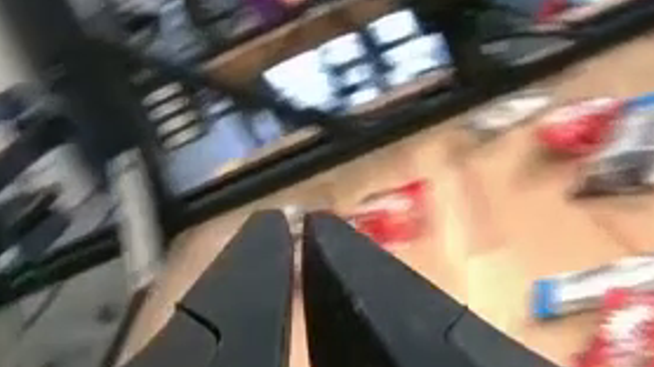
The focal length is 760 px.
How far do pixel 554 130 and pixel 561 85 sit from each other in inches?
4.40

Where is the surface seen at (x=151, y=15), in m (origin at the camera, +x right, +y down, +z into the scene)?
(-0.499, -0.478, 2.111)

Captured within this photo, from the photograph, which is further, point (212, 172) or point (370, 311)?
point (212, 172)

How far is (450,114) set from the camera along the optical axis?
78.8 centimetres

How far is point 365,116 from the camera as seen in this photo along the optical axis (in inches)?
32.15

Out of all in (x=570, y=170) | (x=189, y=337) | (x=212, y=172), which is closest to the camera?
(x=189, y=337)

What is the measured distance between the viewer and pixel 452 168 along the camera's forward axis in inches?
26.37

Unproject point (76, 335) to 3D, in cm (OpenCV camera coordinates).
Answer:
(-88.1, 53.1, 264.8)

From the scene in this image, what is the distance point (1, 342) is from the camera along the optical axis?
2.998 m

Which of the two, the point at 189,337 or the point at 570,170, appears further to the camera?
the point at 570,170

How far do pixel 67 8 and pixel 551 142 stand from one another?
0.483 metres

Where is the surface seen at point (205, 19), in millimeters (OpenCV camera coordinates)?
(-335, -451, 2065)

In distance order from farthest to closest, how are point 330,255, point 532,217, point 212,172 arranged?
1. point 212,172
2. point 532,217
3. point 330,255

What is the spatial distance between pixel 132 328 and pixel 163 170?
0.750 feet

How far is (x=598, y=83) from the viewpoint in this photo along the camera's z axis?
2.282ft

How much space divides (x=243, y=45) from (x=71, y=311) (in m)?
1.522

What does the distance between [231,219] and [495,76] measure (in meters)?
0.304

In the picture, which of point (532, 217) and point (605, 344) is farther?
point (532, 217)

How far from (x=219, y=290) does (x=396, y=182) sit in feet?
2.044

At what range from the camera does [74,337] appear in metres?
2.655

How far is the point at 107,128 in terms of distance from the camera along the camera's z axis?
0.799 metres

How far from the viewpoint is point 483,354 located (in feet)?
0.231

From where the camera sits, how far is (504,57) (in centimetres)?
78.8
